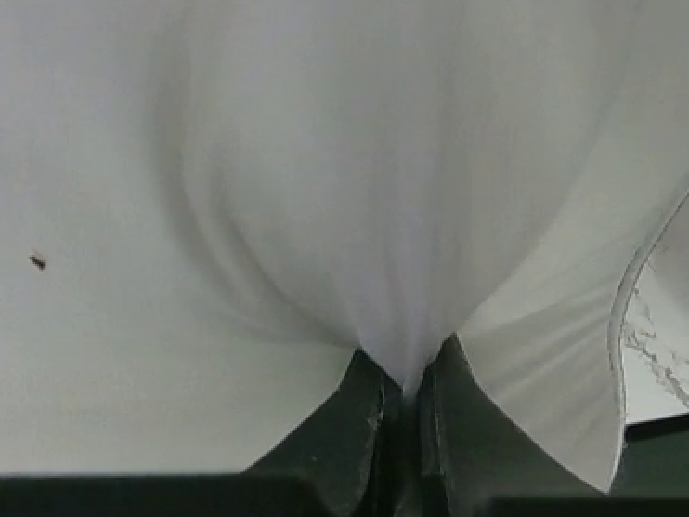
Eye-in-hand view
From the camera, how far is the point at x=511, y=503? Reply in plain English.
The camera is separated from the point at x=511, y=503 by 1.3 inches.

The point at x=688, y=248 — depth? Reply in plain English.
The distance from the camera to the point at x=688, y=248 is 12.1 inches.

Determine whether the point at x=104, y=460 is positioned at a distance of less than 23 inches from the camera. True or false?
true

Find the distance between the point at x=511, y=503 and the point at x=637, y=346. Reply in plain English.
The actual distance between the point at x=511, y=503 and the point at x=637, y=346 is close to 13.0 inches.

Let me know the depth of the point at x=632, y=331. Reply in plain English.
Along the camera's viewing axis, the point at x=632, y=331 is 13.0 inches out.

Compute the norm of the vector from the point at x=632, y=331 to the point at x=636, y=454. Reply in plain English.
Taking depth into account, the point at x=632, y=331 and the point at x=636, y=454 are 2.9 inches apart.

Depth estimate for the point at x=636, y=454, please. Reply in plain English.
Relative to the camera, the point at x=636, y=454 sits at a depth of 14.2 inches.

